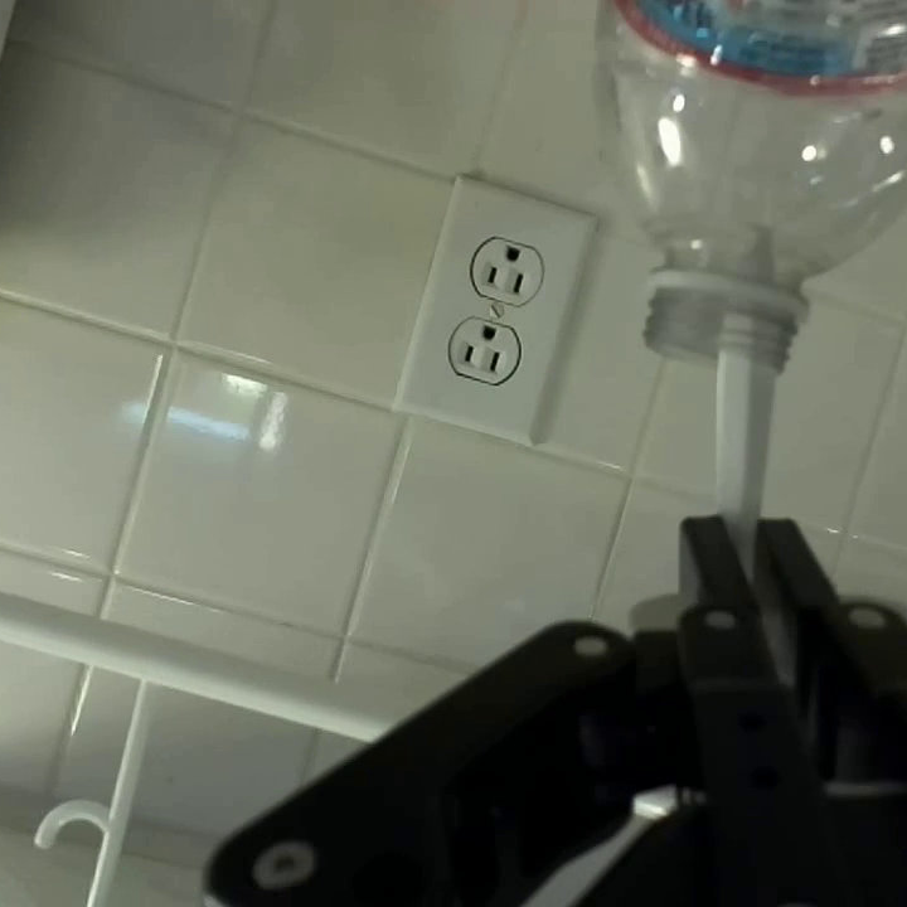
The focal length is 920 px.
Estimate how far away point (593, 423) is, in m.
0.444
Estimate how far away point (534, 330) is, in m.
0.436
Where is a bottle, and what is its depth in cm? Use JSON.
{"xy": [770, 165], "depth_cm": 15.1}
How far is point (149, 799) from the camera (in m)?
0.437
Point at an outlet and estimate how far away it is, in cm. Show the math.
Location: (495, 309)
Edges: (468, 426), (531, 197)
Size in the image = √((531 − 468)² + (426 − 197)²) = 238 px
Real size ≈ 11.1 cm
Distance from the camera = focal length × real size / size in the image = 920 × 11.1 / 238 = 42.9 cm
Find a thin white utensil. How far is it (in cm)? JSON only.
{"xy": [745, 430], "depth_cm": 16.5}
